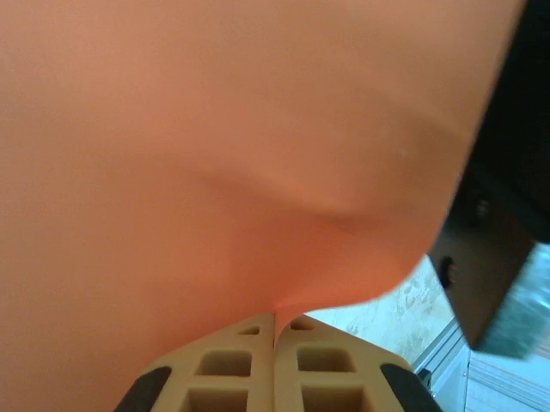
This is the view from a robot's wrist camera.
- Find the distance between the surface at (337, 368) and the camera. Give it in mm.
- 74 mm
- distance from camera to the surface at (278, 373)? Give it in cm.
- 6.1 cm
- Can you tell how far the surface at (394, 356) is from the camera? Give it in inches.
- 2.6 in
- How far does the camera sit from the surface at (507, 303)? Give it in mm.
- 49 mm
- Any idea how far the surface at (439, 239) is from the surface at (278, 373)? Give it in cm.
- 4.2 cm
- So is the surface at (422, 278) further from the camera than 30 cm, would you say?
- yep
